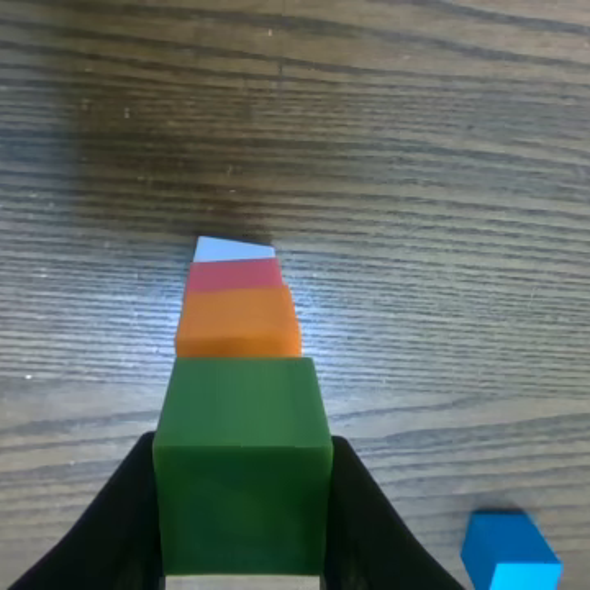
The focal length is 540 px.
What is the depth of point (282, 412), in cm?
8.6
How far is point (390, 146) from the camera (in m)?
0.171
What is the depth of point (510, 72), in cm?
16.3
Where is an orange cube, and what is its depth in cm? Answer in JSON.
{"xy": [238, 322], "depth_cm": 11.2}
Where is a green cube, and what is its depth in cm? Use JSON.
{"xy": [243, 422], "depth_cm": 8.4}
